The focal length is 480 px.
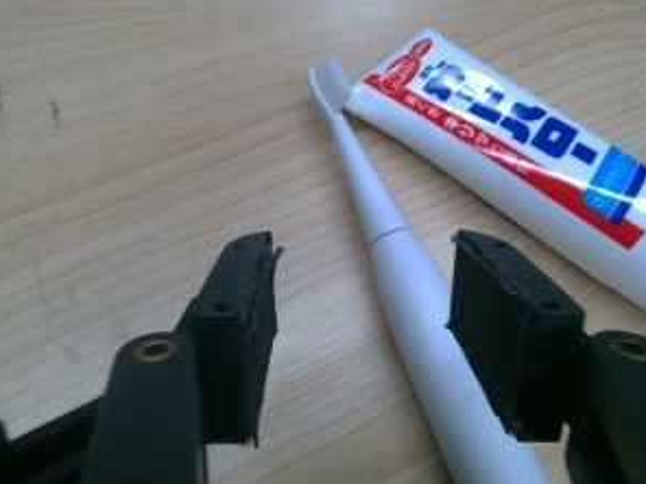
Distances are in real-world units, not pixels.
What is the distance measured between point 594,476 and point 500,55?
8.11 inches

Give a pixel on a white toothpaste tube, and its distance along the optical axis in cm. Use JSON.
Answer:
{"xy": [551, 162], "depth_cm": 16.3}

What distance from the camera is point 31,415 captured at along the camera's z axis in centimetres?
14.7

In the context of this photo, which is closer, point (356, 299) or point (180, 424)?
point (180, 424)

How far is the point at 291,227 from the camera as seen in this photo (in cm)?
18.0

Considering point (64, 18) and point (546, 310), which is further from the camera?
point (64, 18)

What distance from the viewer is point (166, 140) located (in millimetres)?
193

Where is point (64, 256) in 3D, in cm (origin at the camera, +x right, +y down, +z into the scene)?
(-9.4, 0.5, 16.9)

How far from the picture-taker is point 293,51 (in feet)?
0.71

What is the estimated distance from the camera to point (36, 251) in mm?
169

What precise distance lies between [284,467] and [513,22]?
0.23 meters

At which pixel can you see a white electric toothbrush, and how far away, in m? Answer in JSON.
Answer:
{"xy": [400, 284], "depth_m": 0.155}

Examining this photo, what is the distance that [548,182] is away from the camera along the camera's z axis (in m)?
0.16

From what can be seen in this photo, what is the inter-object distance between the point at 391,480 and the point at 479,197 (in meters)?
0.11

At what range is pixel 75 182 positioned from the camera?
182mm

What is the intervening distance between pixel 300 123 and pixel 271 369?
0.335 feet

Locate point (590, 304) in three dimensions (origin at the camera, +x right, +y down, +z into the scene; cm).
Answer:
(9.9, 2.3, 17.6)

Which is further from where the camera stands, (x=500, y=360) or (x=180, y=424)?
(x=500, y=360)

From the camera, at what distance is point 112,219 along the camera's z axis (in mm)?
177
